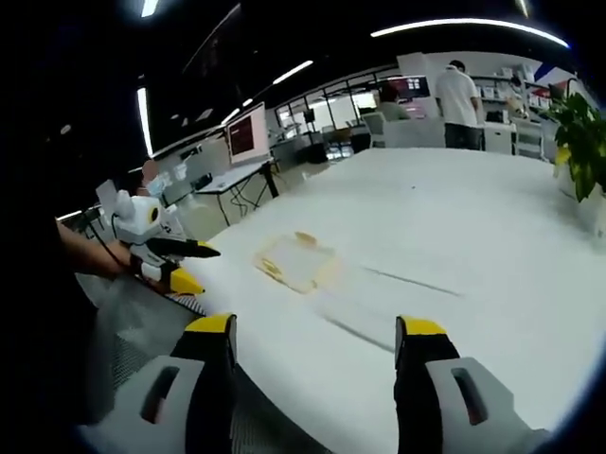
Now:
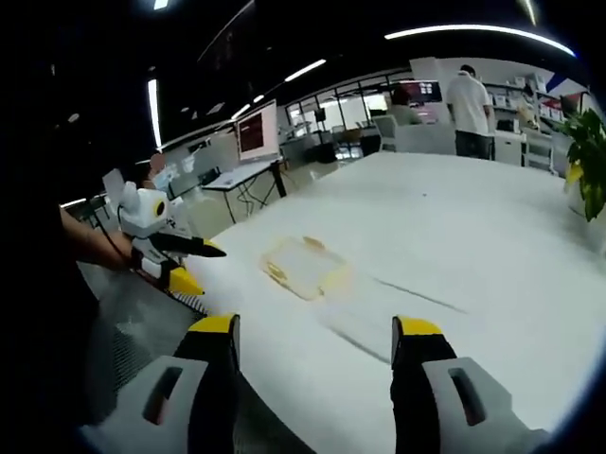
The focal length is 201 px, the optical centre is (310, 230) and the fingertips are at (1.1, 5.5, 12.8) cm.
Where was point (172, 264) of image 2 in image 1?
[172, 266]
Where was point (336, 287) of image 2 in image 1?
[330, 279]
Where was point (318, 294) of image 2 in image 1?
[312, 287]
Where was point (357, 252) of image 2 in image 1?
[349, 244]
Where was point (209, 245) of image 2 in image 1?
[203, 246]
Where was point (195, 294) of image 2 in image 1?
[194, 293]
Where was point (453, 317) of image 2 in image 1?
[447, 301]
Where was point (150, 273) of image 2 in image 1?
[150, 277]
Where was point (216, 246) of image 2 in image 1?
[210, 246]
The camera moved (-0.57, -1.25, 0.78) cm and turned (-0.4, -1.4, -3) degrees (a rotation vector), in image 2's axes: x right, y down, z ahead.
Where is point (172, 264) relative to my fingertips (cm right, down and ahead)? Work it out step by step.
Same point in image 1: (172, 266)
Lens distortion: too large to triangulate
Depth by eye: about 21.9 cm
Right of the camera: about -18.3 cm
Down from the camera: about 4.5 cm
Offset = (right, down, depth) - fingertips = (-18.3, 4.5, 21.9) - (1.1, 5.5, 12.8) = (-19.4, -1.0, 9.1) cm
If I closed now, would that point be between the fingertips? no
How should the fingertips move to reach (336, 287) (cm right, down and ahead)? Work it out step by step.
Same point in image 1: (330, 279)
Lens distortion: small
Without the rotation = (330, 279) rotated by (0.4, 1.4, 3) degrees = (332, 279)
Shift in y = 279 - 287 = -8 px, too small to triangulate
Depth by eye: about 31.4 cm
Right of the camera: about 4.3 cm
Down from the camera: about 9.2 cm
Offset = (right, down, depth) - fingertips = (4.3, 9.2, 31.4) - (1.1, 5.5, 12.8) = (3.2, 3.7, 18.6) cm
If I closed now, would that point be between the fingertips? no
